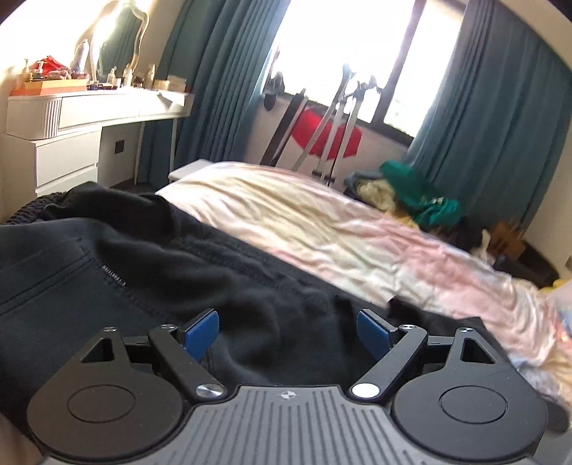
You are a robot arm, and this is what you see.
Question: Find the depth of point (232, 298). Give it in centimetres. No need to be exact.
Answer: 24 centimetres or so.

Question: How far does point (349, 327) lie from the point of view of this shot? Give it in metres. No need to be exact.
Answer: It's about 0.29 metres away.

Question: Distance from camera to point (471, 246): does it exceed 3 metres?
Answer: no

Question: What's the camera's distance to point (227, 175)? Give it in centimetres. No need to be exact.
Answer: Approximately 59 centimetres.

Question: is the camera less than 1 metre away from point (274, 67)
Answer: no

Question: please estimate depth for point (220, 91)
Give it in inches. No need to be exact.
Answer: It's 66 inches away.

